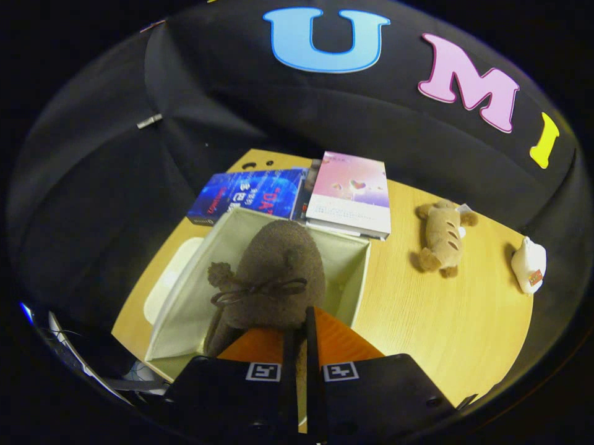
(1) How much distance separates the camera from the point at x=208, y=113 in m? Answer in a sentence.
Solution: It's roughly 0.640 meters from the lens.
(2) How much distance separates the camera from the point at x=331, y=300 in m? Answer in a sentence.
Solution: It's roughly 0.334 meters from the lens.
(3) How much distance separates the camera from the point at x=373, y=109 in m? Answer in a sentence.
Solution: It's roughly 0.455 meters from the lens.
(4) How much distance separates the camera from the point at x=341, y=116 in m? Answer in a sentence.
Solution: It's roughly 0.514 meters from the lens.
